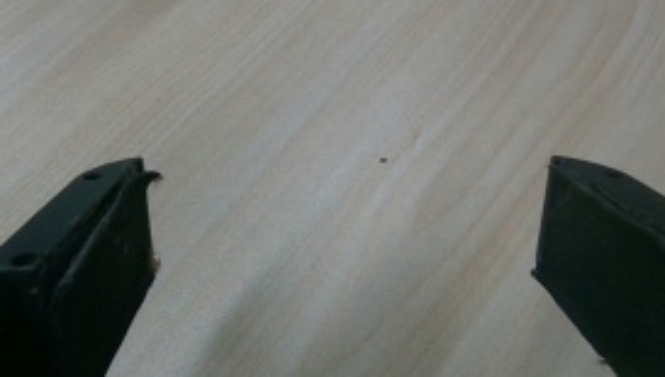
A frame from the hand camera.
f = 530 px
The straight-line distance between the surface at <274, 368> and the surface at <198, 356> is 1.9 cm.
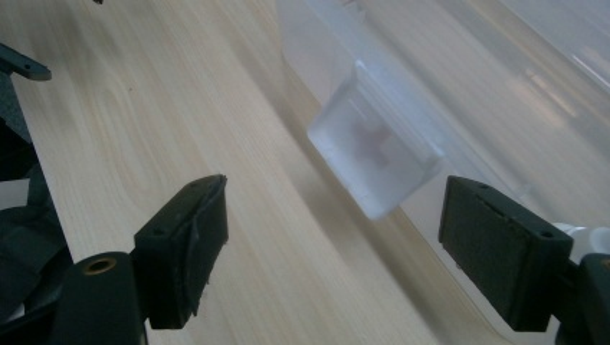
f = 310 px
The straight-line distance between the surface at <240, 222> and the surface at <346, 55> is 13.3 cm.
